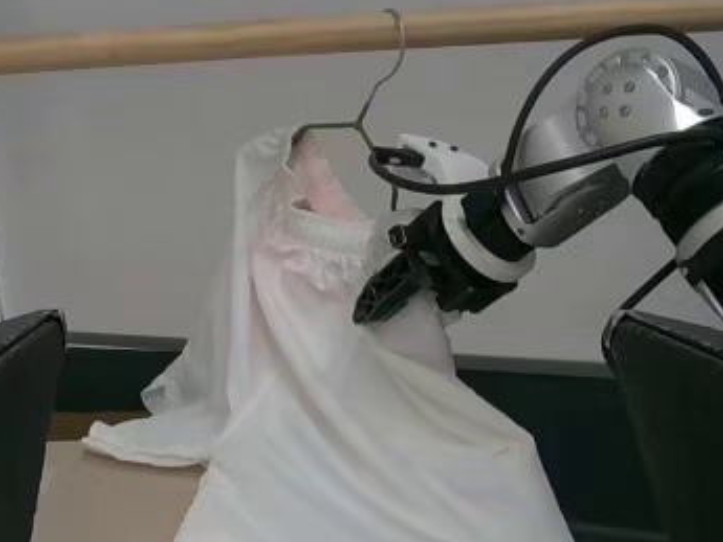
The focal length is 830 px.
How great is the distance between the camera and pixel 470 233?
1.678 ft

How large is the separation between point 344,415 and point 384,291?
0.09 m

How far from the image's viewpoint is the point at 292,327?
599 millimetres

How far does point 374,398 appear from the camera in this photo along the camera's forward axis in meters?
0.58

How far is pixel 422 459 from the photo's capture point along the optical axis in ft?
1.84

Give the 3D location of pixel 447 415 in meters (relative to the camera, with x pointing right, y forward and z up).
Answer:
(0.056, 0.573, -0.099)

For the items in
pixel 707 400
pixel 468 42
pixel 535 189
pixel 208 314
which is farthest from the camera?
pixel 208 314

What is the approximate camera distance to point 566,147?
44.8 cm

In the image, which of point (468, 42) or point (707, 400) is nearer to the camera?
point (707, 400)

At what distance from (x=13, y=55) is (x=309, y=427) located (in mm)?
340

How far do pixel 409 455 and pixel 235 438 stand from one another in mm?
125

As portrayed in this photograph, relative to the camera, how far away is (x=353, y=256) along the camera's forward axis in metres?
0.61

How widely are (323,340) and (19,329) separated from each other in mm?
512

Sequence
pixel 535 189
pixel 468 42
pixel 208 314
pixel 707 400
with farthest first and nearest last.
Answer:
pixel 208 314, pixel 468 42, pixel 535 189, pixel 707 400

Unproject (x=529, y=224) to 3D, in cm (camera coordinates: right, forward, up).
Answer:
(9.1, 47.6, 2.5)

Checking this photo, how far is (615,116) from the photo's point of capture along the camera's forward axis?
0.43 metres

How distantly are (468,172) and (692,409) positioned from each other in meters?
0.44

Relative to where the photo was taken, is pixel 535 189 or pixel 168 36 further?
pixel 168 36

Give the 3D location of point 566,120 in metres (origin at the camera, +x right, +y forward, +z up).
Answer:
(0.107, 0.457, 0.080)

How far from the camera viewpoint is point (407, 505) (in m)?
0.55

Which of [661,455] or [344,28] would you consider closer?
[661,455]

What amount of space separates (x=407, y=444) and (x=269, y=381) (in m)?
0.11

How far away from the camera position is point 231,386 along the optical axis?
0.60 m
